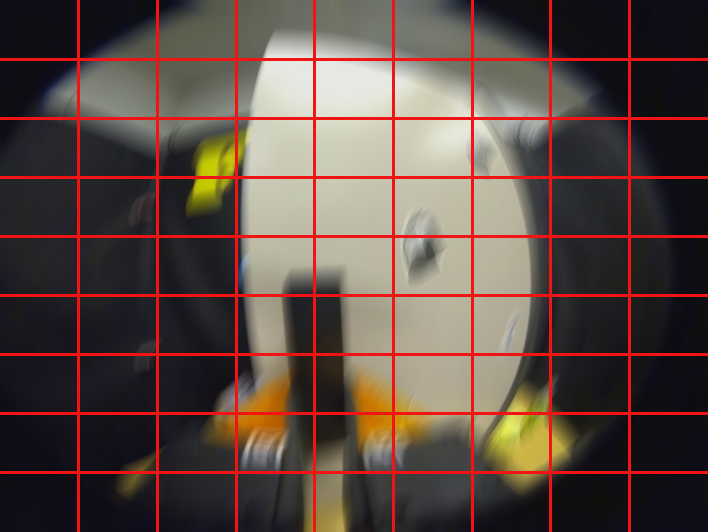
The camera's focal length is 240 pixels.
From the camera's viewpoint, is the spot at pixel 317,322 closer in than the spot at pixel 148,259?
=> yes
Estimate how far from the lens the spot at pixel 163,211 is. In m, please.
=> 0.723 meters
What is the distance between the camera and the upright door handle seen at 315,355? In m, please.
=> 0.111 meters
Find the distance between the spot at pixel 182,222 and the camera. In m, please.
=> 0.743 meters
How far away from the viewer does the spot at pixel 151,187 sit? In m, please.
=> 0.704 meters
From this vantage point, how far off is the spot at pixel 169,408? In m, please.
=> 0.641 meters
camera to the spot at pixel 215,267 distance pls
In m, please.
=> 0.760 meters
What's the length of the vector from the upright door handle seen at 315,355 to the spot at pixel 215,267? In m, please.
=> 0.803 meters
